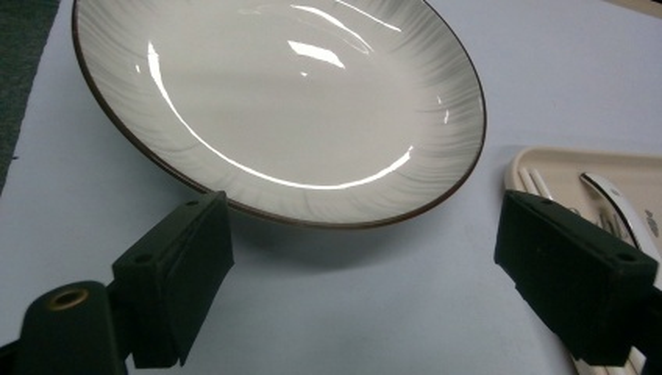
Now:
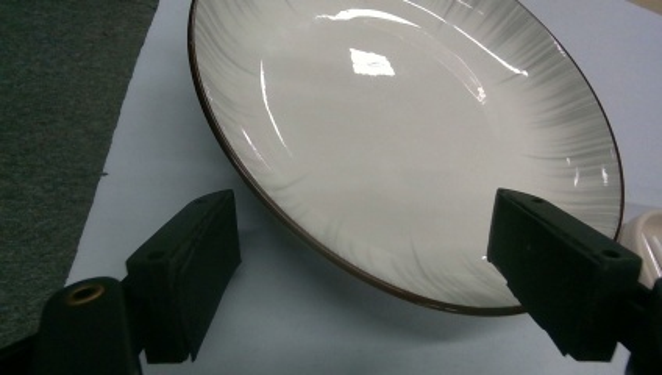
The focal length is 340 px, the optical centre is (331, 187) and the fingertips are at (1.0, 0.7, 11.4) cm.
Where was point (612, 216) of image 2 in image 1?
[475, 147]
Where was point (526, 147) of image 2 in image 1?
[418, 104]
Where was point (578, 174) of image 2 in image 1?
[455, 120]
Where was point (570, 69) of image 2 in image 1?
[446, 32]
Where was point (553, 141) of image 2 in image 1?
[437, 96]
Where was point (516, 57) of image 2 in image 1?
[404, 27]
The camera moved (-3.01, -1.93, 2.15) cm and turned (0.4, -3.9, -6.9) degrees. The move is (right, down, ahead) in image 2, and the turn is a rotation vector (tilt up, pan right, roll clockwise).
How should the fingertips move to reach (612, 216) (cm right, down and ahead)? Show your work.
In image 1: (475, 147)
Lens distortion: small
Without the rotation = (475, 147) rotated by (-0.4, 3.9, 6.9) degrees = (507, 168)
Parallax in x = 507 − 612 = -105 px
Pixels from centre = 507 − 331 = 176 px
Depth = (focal length × move right − pixels from centre × move ahead) ÷ parallax = (340 × (-3.01) − 176 × 2.15) ÷ (-105) = (-1023.4 − 378.4) ÷ (-105) = -1401.8 ÷ (-105) = 13.4 cm
Right of the camera ≈ 11.3 cm
Down from the camera ≈ 1.1 cm
Offset = (right, down, depth) − fingertips = (11.3, 1.1, 13.4) − (1.0, 0.7, 11.4) = (10.3, 0.4, 2.0) cm
Would the fingertips close on that exact spot? no
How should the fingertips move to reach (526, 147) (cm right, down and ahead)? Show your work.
In image 1: (418, 104)
Lens distortion: small
Without the rotation = (418, 104) rotated by (-0.4, 3.9, 6.9) degrees = (452, 117)
Parallax in x = 452 − 526 = -74 px
Pixels from centre = 452 − 331 = 121 px
Depth = (focal length × move right − pixels from centre × move ahead) ÷ parallax = (340 × (-3.01) − 121 × 2.15) ÷ (-74) = (-1023.4 − 260.15) ÷ (-74) = -1283.55 ÷ (-74) = 17.3 cm
Right of the camera = (x − centre x) × depth ÷ focal length = (526 − 331) × 17.3 ÷ 340 = 9.9 cm
Down from the camera = (y − centre y) × depth ÷ focal length = (147 − 187) × 17.3 ÷ 340 = -2.0 cm
Offset = (right, down, depth) − fingertips = (9.9, -2.0, 17.3) − (1.0, 0.7, 11.4) = (8.9, -2.7, 5.9) cm
Would the fingertips close on that exact spot? no
